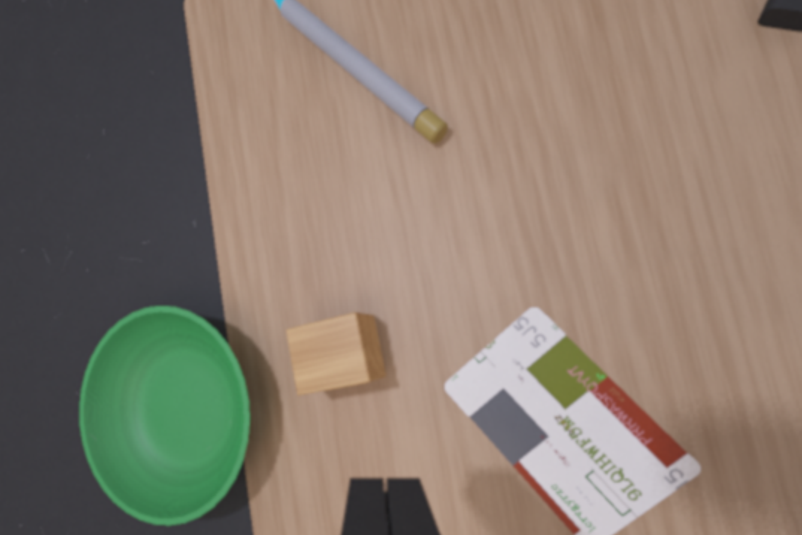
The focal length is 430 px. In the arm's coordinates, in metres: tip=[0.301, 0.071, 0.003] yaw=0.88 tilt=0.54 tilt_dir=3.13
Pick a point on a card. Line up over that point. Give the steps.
Card: pixel (569, 429)
Where the gripper would land: (434, 435)
Offset right in the image ≈ 0.056 m
Offset up in the image ≈ 0.007 m
Image right, in the arm's axes = (cos(yaw), sin(yaw)) = (cos(0.88), sin(0.88)) = (0.637, 0.771)
Image up, in the arm's axes = (-sin(yaw), cos(yaw)) = (-0.771, 0.637)
Move = offset right × image right + offset up × image up = 0.056 × (0.637, 0.771) + 0.007 × (-0.771, 0.637) = (0.030, 0.048) m
Goal = tip + move = (0.301, 0.071) + (0.030, 0.048) = (0.331, 0.119) m
Distance to move = √(0.030² + 0.048²) = 0.057 m
Lined up already (within 0.02 m)? 0.057 ≥ 0.02, so no
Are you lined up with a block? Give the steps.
Block: pixel (335, 353)
Where the gripper would land: (434, 435)
Offset right in the image ≈ -0.038 m
Offset up in the image ≈ 0.037 m
Image right, in the arm's axes = (cos(yaw), sin(yaw)) = (cos(0.88), sin(0.88)) = (0.637, 0.771)
Image up, in the arm's axes = (-sin(yaw), cos(yaw)) = (-0.771, 0.637)
Move = offset right × image right + offset up × image up = -0.038 × (0.637, 0.771) + 0.037 × (-0.771, 0.637) = (-0.053, -0.006) m
Goal = tip + move = (0.301, 0.071) + (-0.053, -0.006) = (0.248, 0.065) m
Distance to move = √((-0.053)² + (-0.006)²) = 0.053 m
Lined up (within 0.02 m)? 0.053 ≥ 0.02, so no
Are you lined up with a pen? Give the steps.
Pen: pixel (363, 69)
Where the gripper would land: (434, 435)
Offset right in the image ≈ -0.032 m
Offset up in the image ≈ 0.173 m
Image right, in the arm's axes = (cos(yaw), sin(yaw)) = (cos(0.88), sin(0.88)) = (0.637, 0.771)
Image up, in the arm's axes = (-sin(yaw), cos(yaw)) = (-0.771, 0.637)
Move = offset right × image right + offset up × image up = -0.032 × (0.637, 0.771) + 0.173 × (-0.771, 0.637) = (-0.154, 0.086) m
Goal = tip + move = (0.301, 0.071) + (-0.154, 0.086) = (0.147, 0.157) m
Distance to move = √((-0.154)² + 0.086²) = 0.176 m
Lined up (within 0.02 m)? 0.176 ≥ 0.02, so no
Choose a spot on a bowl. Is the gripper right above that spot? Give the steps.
Bowl: pixel (165, 416)
Where the gripper would land: (434, 435)
Offset right in the image ≈ -0.152 m
Offset up in the image ≈ -0.001 m
Image right, in the arm's axes = (cos(yaw), sin(yaw)) = (cos(0.88), sin(0.88)) = (0.637, 0.771)
Image up, in the arm's axes = (-sin(yaw), cos(yaw)) = (-0.771, 0.637)
Move = offset right × image right + offset up × image up = -0.152 × (0.637, 0.771) + (-0.001) × (-0.771, 0.637) = (-0.096, -0.118) m
Goal = tip + move = (0.301, 0.071) + (-0.096, -0.118) = (0.205, -0.047) m
Distance to move = √((-0.096)² + (-0.118)²) = 0.152 m
Lined up (within 0.02 m)? 0.152 ≥ 0.02, so no
